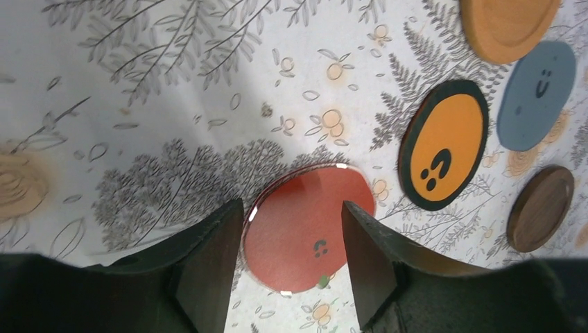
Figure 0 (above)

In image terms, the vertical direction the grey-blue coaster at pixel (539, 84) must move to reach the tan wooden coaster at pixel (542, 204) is down.
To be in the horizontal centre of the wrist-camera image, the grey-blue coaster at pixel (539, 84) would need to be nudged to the left.
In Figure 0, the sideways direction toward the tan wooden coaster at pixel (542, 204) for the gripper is right.
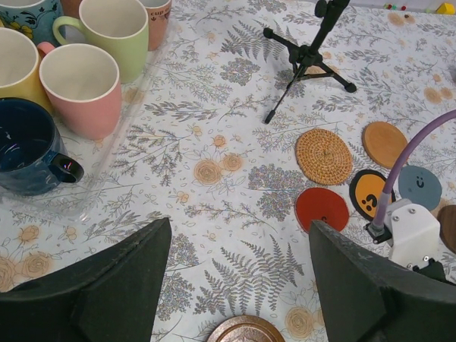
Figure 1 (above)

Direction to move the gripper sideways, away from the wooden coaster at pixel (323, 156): left.
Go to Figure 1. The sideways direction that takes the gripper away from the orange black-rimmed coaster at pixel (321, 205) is left.
